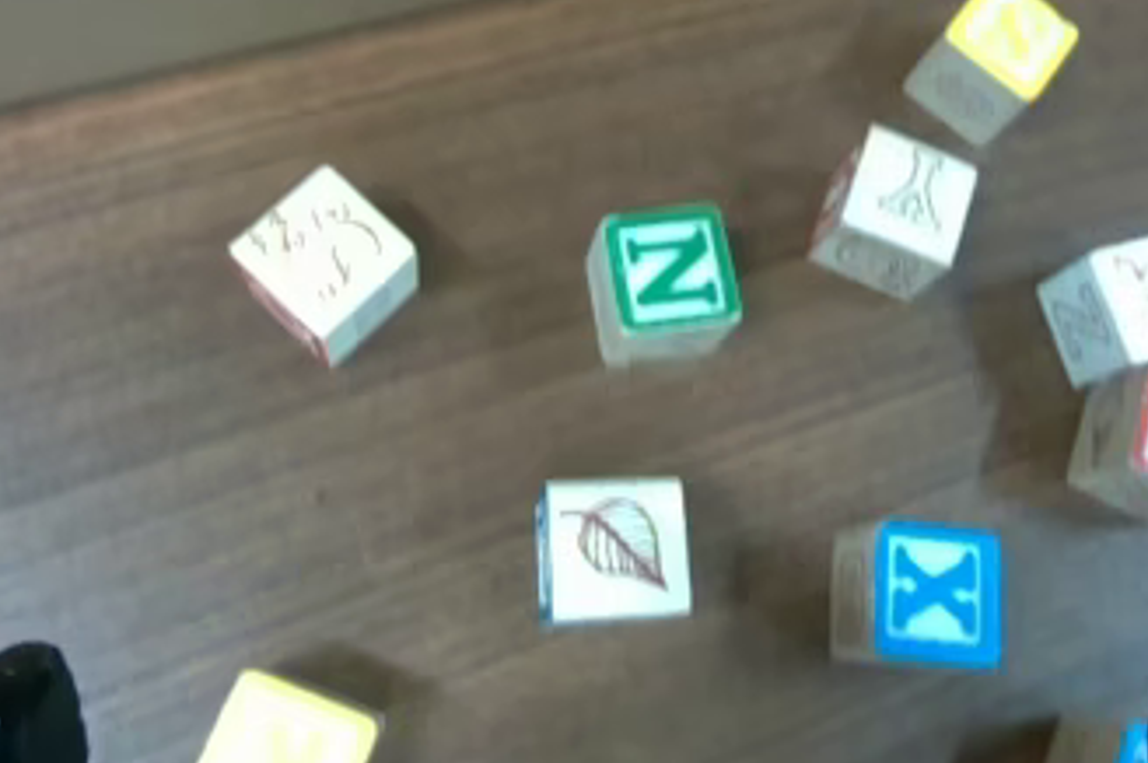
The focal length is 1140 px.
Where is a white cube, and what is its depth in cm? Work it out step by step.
Pixel: (323, 257)
Edges: (274, 316), (376, 215)
Size in pixels = √((376 − 274)² + (316 − 215)²) = 144 px
Actual size ≈ 3.2 cm
Distance from the camera = focal length × actual size ÷ size in pixels = 1140 × 3.2 ÷ 144 = 25.3 cm
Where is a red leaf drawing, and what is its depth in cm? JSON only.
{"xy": [617, 540], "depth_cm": 24.6}
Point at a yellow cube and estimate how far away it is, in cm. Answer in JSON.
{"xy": [292, 740], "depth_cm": 22.5}
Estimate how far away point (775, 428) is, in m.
0.29
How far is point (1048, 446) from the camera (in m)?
0.30
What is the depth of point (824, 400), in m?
0.30
